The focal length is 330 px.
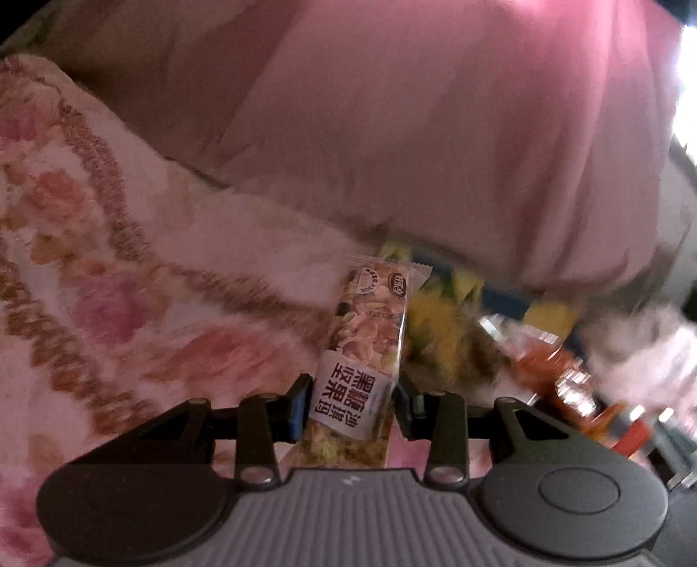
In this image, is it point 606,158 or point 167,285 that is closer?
point 167,285

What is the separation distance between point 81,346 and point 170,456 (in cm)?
23.4

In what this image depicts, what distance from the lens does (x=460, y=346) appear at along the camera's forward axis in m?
0.359

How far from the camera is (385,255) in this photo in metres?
0.482

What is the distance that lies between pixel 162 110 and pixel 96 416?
2.189 feet

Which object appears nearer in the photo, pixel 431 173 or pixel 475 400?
pixel 475 400

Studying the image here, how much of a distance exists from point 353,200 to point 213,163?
0.938ft

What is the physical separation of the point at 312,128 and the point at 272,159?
9.8 centimetres

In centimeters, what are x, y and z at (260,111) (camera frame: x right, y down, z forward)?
(-17.3, -36.0, 51.5)

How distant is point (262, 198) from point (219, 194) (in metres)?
0.064

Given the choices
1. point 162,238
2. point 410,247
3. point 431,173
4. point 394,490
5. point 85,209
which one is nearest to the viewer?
point 394,490

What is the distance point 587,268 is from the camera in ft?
1.688

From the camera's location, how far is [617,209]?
1.447ft

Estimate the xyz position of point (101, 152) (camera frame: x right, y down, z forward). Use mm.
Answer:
(-299, -178, 266)

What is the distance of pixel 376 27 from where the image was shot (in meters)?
0.409

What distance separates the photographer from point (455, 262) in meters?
0.501

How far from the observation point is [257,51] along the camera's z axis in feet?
1.480

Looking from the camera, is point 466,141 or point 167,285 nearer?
point 167,285

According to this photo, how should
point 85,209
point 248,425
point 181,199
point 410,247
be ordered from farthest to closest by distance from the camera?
point 410,247 > point 181,199 > point 85,209 > point 248,425

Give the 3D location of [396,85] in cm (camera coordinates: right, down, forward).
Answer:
(8.0, -39.4, 48.8)

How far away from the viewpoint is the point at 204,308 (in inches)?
11.20

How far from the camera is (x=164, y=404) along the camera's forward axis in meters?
0.204

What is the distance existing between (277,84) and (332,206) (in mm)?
261
